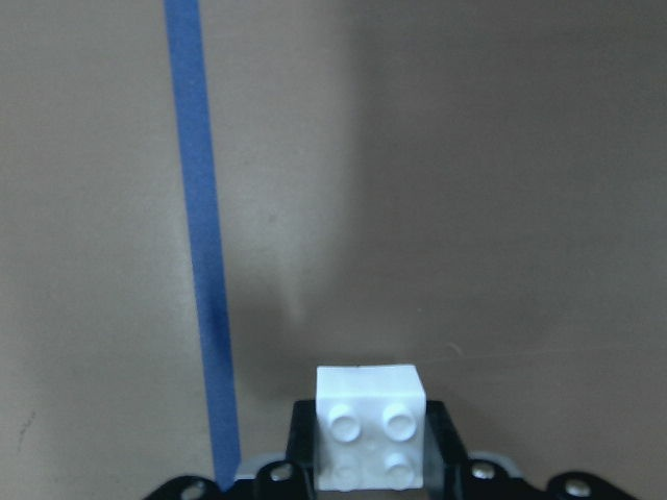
What is the depth value of the spot at (x=201, y=18) in centimetres?
Answer: Roughly 15.8 centimetres.
Hey, which is nearer the camera, the spot at (x=326, y=471) or the spot at (x=186, y=332)?
Answer: The spot at (x=326, y=471) is closer to the camera.
camera to the spot at (x=586, y=342) distance pls
I need it in centimetres.
Answer: 17.8 centimetres.
